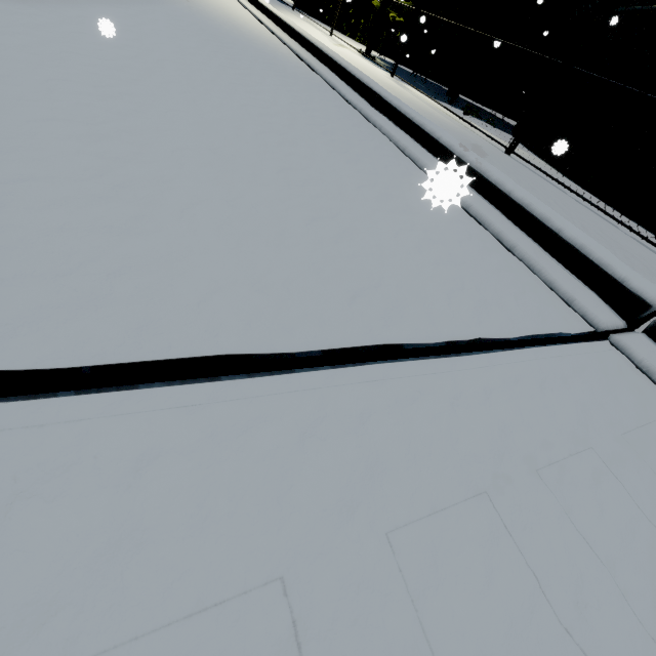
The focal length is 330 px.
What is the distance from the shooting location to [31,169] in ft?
4.51

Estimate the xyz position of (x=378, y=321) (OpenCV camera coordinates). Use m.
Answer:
(0.23, -0.03, 1.49)

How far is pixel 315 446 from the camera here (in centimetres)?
96

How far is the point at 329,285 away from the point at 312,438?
79 cm

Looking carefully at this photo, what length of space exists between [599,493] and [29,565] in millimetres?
1718

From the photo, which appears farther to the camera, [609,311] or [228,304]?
[609,311]

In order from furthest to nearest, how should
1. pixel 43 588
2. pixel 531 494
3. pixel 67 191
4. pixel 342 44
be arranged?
pixel 342 44 > pixel 67 191 > pixel 531 494 > pixel 43 588

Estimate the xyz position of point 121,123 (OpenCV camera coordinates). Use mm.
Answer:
(-1234, -1222, 1960)

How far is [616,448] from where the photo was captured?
146 centimetres

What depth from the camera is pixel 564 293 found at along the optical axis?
244 cm

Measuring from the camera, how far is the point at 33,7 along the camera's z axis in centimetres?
283

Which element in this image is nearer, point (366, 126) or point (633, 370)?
point (633, 370)

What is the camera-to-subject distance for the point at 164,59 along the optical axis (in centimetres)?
309

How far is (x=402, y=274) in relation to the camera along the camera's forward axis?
187 cm

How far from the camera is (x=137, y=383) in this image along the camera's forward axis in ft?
3.37

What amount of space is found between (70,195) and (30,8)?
114 inches

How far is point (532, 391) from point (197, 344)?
1.50 m

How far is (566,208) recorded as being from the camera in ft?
15.2

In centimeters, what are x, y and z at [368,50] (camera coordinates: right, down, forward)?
(142, -970, 1148)

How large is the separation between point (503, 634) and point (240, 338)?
42.5 inches

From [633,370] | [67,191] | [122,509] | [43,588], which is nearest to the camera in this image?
[43,588]

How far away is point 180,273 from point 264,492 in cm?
86
